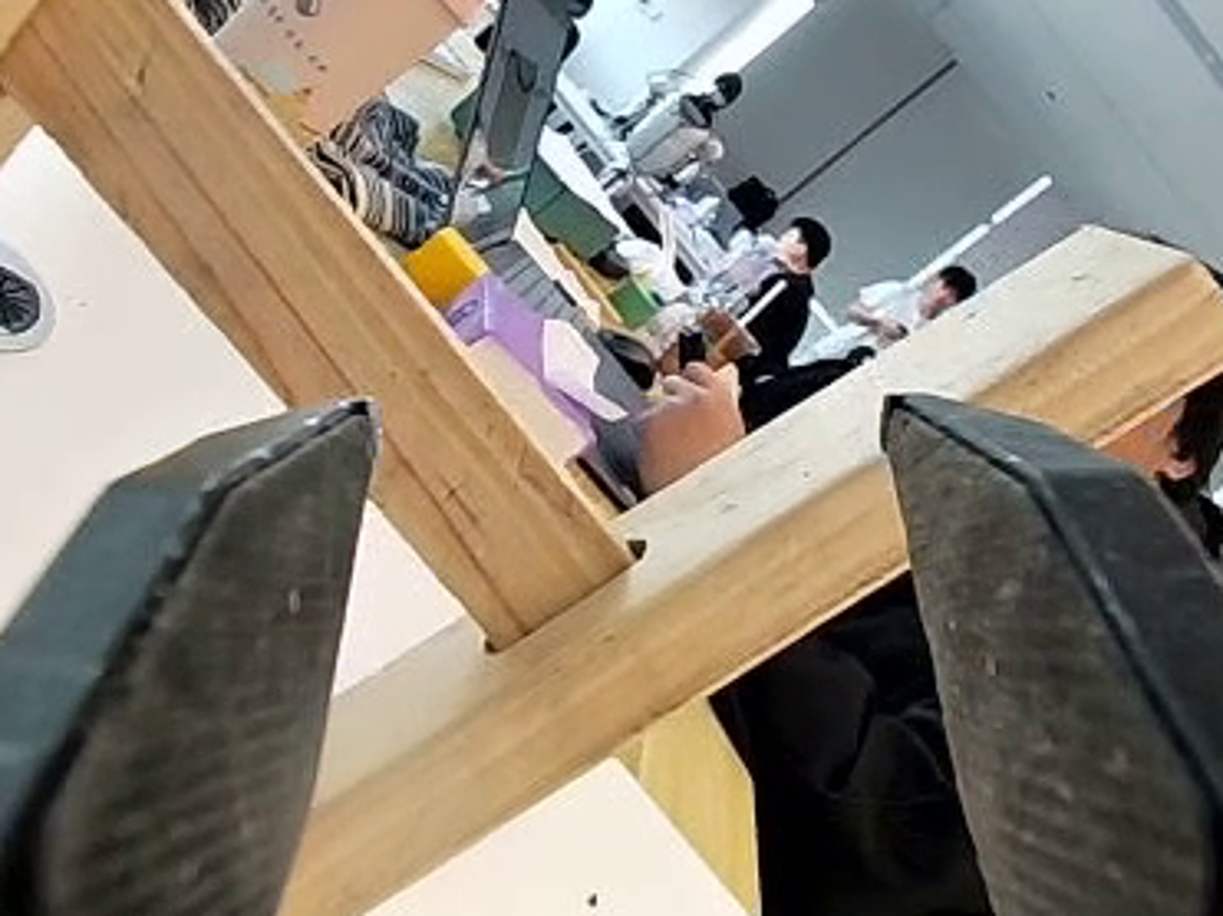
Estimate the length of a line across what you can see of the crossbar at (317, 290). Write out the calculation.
True span ≈ 2.6 cm
Edge pixels: (245, 354), (374, 241)
Apparent span = √((374 - 245)² + (354 - 241)²) = 171 px
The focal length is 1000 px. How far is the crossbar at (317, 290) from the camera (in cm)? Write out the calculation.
Distance = focal length × true span / apparent span = 1000 × 2.6 / 171 = 15.2 cm
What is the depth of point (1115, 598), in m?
0.061
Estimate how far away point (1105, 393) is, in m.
0.137
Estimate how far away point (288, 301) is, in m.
0.147
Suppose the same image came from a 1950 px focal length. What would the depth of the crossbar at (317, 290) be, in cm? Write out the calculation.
Distance = focal length × true span / apparent span = 1950 × 2.6 / 171 = 29.6 cm
